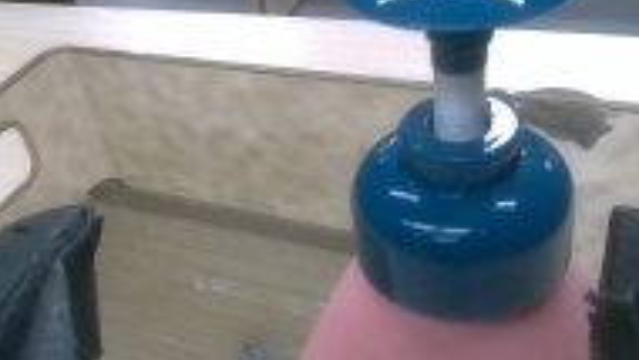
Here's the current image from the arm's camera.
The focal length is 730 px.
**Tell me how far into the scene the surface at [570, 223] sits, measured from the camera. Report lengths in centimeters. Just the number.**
12.5

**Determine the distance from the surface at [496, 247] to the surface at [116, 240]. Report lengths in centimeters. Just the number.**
24.5

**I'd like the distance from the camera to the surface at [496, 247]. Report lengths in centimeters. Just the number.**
11.8

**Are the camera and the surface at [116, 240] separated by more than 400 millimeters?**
No

